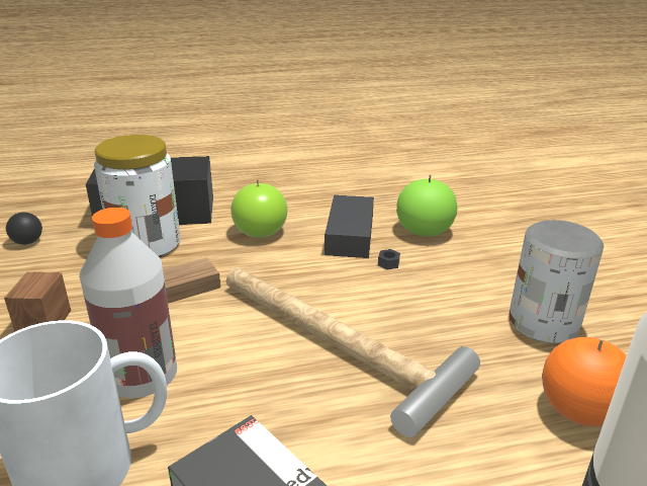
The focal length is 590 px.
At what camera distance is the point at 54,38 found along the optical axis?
1.958 metres

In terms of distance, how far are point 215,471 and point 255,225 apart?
41.2 cm

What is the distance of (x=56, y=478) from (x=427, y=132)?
0.948 m

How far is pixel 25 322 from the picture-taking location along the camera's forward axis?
0.601 metres

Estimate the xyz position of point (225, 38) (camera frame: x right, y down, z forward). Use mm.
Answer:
(-329, -688, 1986)

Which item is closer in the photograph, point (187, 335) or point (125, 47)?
point (187, 335)

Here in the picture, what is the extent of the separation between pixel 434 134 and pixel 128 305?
2.715ft

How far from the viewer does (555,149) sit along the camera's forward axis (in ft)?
3.625

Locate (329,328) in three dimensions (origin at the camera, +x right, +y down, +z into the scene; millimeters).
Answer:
(6, 86, 593)

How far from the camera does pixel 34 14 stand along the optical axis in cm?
238.1

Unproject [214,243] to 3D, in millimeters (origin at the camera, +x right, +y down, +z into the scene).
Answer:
(-145, 1, 785)

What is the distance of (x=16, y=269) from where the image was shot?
28.51 inches

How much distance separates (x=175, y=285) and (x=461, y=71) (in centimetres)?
122.4

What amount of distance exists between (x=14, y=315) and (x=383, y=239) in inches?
17.74

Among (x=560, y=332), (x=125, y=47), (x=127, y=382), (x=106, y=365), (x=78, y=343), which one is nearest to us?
(x=106, y=365)

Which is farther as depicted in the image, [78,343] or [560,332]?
[560,332]

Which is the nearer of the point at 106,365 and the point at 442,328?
the point at 106,365

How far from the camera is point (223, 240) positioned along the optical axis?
79.2 cm

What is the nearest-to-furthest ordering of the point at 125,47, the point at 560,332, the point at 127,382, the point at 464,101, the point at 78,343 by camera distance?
1. the point at 78,343
2. the point at 127,382
3. the point at 560,332
4. the point at 464,101
5. the point at 125,47

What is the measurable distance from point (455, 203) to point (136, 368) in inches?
17.97

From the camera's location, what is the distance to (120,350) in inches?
20.08

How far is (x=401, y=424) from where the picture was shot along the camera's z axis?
1.637 ft

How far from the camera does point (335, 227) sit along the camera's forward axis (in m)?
0.759
